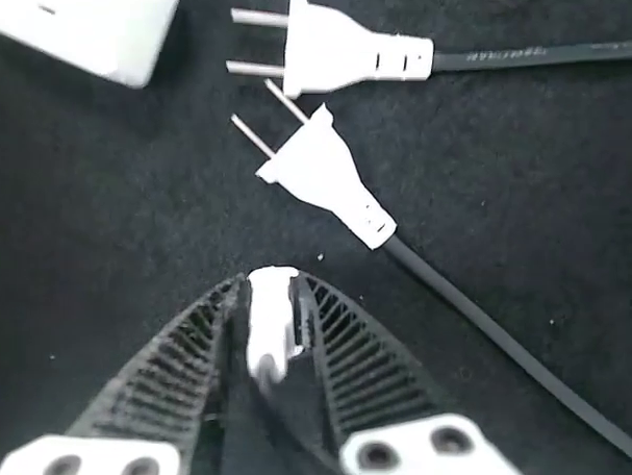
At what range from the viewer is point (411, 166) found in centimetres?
12.8

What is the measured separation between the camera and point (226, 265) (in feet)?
0.440

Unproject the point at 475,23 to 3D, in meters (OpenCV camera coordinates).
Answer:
(0.040, -0.054, 0.121)

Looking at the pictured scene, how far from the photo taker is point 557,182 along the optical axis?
128 millimetres

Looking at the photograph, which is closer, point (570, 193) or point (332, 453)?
point (332, 453)

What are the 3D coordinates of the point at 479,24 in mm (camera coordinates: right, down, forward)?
(41, -54, 121)

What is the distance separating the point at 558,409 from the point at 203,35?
0.144 meters

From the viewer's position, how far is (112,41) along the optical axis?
0.103m

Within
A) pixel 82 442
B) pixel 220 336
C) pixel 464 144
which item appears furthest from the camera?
pixel 464 144

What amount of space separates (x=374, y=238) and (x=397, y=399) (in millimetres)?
50

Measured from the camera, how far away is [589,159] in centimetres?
12.7

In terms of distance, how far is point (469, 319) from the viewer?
0.445 ft

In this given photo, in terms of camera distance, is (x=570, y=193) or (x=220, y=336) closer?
(x=220, y=336)

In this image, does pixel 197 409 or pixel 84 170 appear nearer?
pixel 197 409

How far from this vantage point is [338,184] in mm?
120

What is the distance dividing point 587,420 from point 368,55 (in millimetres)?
121

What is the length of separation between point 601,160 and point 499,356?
60mm

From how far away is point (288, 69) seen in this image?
114 millimetres

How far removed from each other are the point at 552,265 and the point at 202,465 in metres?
0.103

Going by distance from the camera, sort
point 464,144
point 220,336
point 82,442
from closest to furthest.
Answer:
point 82,442, point 220,336, point 464,144

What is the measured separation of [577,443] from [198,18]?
161mm

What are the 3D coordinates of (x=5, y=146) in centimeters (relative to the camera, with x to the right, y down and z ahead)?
(-8.6, -2.5, 12.9)

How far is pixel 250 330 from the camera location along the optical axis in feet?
0.387
